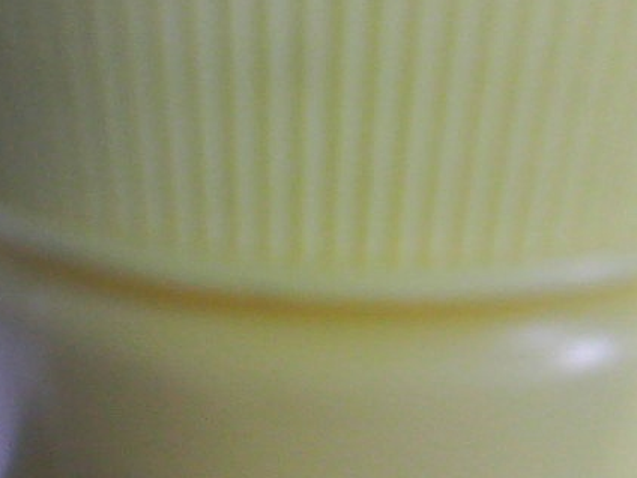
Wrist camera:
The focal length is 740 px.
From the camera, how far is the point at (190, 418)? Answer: 3 in
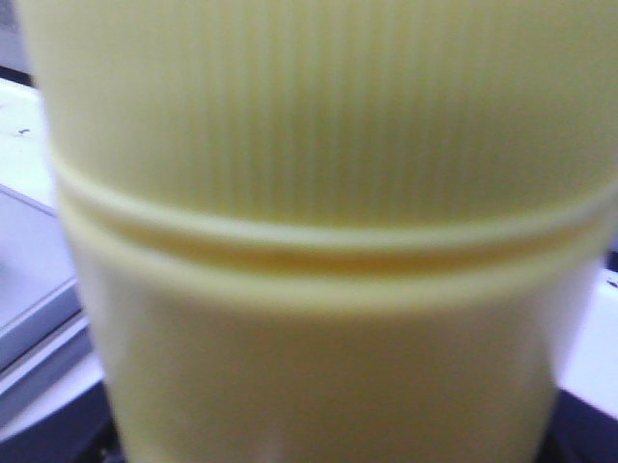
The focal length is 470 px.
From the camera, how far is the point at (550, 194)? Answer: 6 in
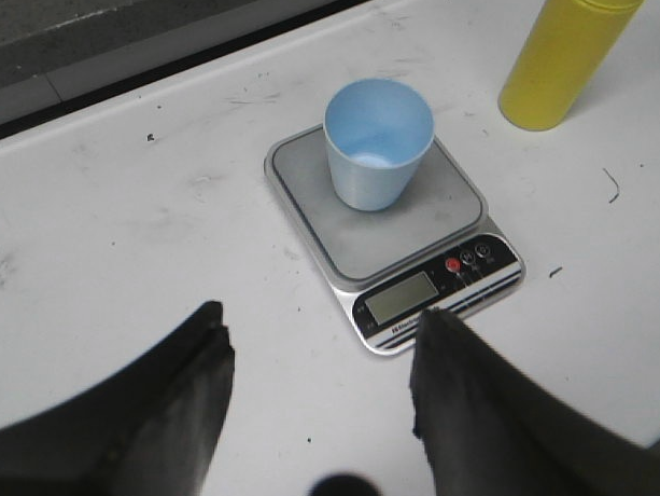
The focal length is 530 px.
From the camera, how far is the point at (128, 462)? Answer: 3 in
